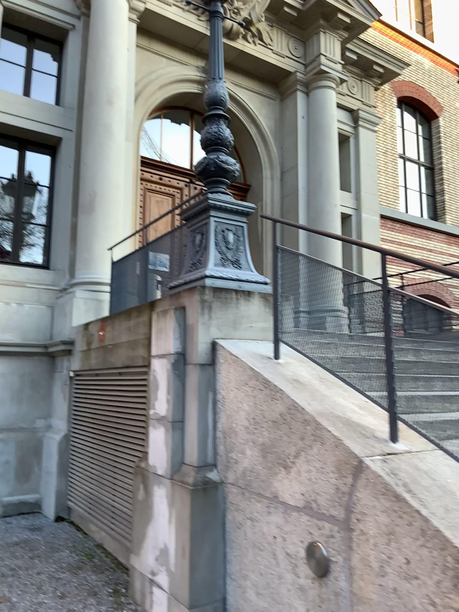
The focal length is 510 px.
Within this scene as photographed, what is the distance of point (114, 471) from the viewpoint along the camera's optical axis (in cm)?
459

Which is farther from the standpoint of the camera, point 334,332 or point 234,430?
point 234,430

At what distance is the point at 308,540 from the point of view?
261 centimetres

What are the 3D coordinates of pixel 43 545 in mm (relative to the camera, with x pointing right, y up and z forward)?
(-1713, -2268, 4684)

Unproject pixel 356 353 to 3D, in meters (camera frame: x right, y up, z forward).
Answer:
(0.71, -0.30, 2.84)

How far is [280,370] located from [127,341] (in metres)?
1.73

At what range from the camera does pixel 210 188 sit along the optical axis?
4.07 metres

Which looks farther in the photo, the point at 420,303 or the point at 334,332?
the point at 334,332

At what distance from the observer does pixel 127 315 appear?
4.43 meters

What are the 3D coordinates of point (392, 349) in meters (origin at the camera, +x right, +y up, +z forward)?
(0.83, -0.25, 2.59)

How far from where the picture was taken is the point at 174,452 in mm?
3488

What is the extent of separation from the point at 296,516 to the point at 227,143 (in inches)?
116

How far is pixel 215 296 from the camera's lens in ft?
12.2

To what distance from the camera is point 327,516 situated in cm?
250

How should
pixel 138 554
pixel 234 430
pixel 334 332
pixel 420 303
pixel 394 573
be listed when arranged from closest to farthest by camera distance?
pixel 394 573 < pixel 420 303 < pixel 334 332 < pixel 234 430 < pixel 138 554

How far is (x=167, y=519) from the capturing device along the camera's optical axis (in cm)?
336

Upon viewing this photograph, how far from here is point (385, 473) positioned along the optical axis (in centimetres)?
221

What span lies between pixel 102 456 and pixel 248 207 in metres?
2.73

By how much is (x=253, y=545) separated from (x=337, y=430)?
1.02m

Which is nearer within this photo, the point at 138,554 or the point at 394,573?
the point at 394,573

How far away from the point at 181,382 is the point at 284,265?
3.55 ft

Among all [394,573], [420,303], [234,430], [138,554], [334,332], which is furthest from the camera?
[138,554]

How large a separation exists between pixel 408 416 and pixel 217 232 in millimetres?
2131
